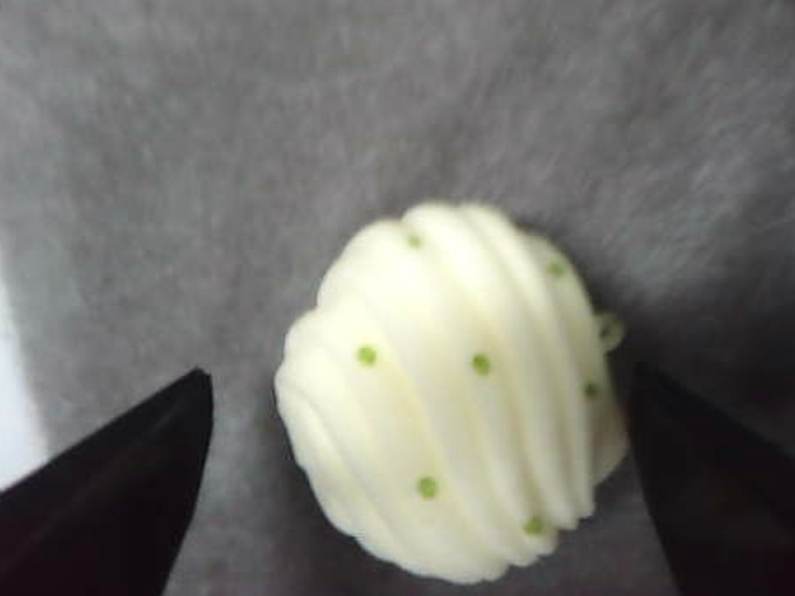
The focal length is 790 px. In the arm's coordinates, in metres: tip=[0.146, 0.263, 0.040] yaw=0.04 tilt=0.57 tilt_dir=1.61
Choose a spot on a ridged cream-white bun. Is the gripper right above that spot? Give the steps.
Ridged cream-white bun: at (449, 383)
Spot straight below the gripper: (427, 394)
Offset right in the image ≈ 0.003 m
Offset up in the image ≈ 0.002 m
Image right, in the arm's axes = (cos(yaw), sin(yaw)) = (cos(0.04), sin(0.04)) = (0.999, 0.040)
Image up, in the arm's axes = (-sin(yaw), cos(yaw)) = (-0.040, 0.999)
Move = offset right × image right + offset up × image up = 0.003 × (0.999, 0.040) + 0.002 × (-0.040, 0.999) = (0.003, 0.002) m
Target = tip + move = (0.146, 0.263) + (0.003, 0.002) = (0.149, 0.265) m
Length of the move = √(0.003² + 0.002²) = 0.004 m
Lined up (within 0.02 m)? 0.004 < 0.02, so yes
